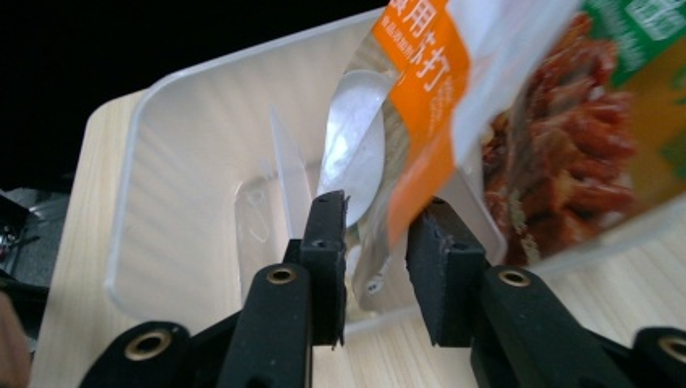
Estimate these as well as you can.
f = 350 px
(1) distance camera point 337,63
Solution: 20.5 centimetres from the camera.
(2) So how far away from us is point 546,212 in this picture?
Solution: Somewhere near 14.0 centimetres.
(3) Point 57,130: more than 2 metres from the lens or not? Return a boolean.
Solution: false
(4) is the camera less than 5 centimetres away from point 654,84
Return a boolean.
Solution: false
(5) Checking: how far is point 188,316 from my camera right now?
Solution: I'd say 16.3 centimetres.
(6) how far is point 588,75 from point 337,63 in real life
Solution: 12.4 centimetres or so.
